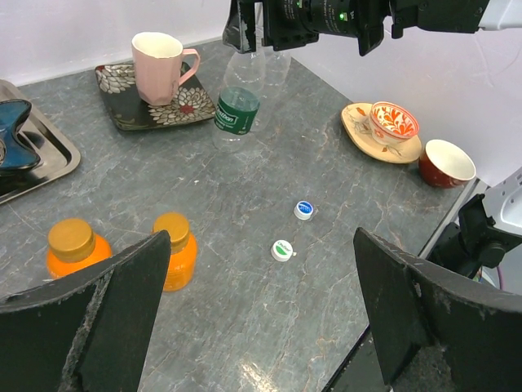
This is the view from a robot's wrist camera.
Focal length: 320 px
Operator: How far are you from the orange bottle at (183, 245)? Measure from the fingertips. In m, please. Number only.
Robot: 0.232
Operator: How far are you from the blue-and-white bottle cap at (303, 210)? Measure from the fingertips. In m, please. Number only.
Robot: 0.405
